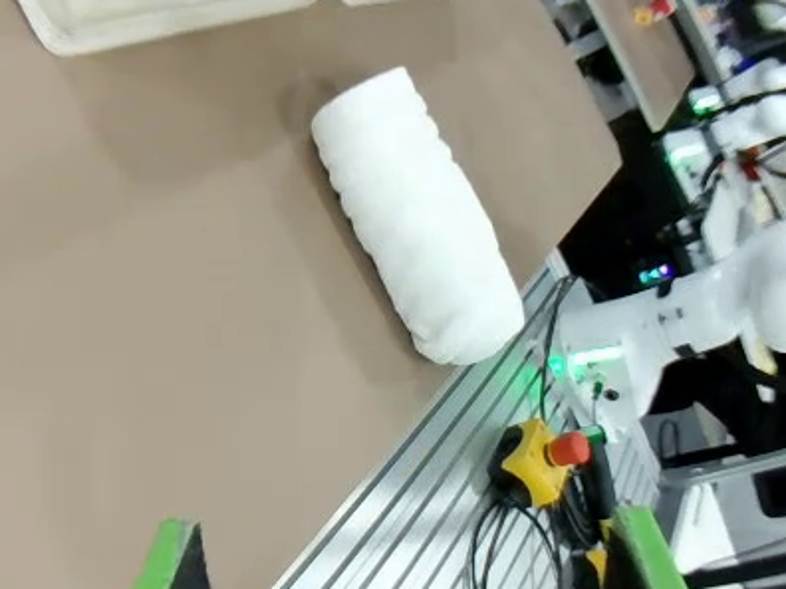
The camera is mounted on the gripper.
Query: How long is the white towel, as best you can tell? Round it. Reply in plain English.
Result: Approximately 8 inches.
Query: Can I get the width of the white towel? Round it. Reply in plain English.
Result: roughly 4 inches
